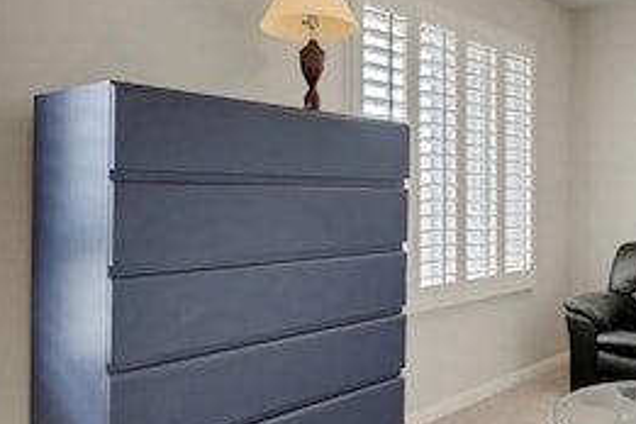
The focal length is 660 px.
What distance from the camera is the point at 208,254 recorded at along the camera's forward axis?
204cm

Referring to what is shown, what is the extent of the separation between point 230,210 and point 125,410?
607mm

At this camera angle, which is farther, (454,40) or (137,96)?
(454,40)

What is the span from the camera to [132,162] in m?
1.88

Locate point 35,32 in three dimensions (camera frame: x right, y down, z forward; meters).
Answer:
(-0.84, -0.56, 2.26)

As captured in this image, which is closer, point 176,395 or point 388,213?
point 176,395

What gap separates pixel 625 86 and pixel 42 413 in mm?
3875

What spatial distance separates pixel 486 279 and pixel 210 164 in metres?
2.25

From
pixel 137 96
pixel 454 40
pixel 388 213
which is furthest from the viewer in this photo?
pixel 454 40

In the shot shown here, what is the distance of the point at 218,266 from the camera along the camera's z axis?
6.78 ft

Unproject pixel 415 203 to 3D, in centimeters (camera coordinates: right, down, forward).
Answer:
(53, -5, 337)

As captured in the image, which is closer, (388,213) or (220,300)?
(220,300)

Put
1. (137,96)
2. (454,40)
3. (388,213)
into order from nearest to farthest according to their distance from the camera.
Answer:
1. (137,96)
2. (388,213)
3. (454,40)

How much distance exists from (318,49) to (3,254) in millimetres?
1183

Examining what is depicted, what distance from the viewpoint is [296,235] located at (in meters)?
2.25

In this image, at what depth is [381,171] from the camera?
2500 millimetres

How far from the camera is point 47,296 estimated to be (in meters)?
2.16

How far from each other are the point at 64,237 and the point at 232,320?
1.72 ft

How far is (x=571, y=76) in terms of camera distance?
454 centimetres

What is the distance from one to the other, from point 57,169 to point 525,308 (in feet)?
9.96

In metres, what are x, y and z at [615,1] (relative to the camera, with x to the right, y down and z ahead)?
(2.09, -1.49, 4.23)

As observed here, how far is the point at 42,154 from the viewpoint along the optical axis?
217cm

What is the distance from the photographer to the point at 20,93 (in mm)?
2234
